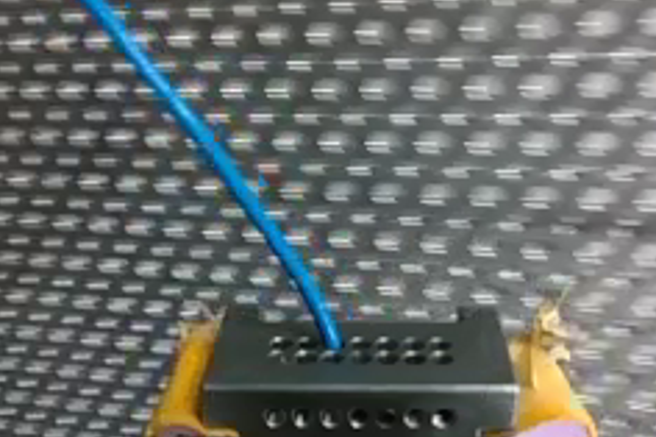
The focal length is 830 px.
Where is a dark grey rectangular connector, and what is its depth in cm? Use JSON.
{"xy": [418, 382], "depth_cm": 11.4}
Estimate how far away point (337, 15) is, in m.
0.31
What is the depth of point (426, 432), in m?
0.12
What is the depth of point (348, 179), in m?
0.34
